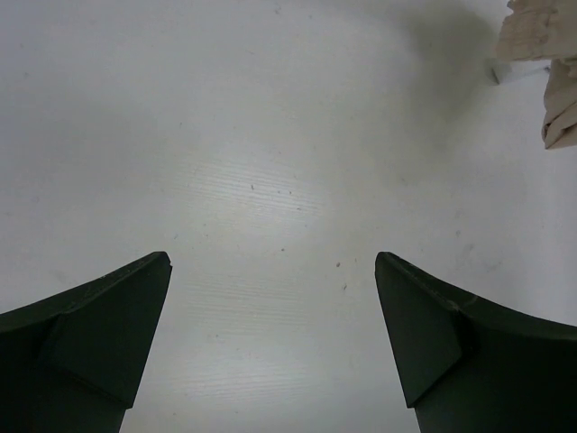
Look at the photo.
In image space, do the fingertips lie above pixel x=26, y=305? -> yes
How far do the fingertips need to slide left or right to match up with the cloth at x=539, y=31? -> 28.7 centimeters to the right
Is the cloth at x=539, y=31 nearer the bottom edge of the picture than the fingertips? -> no
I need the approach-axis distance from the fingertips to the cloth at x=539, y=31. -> 33.2 centimeters
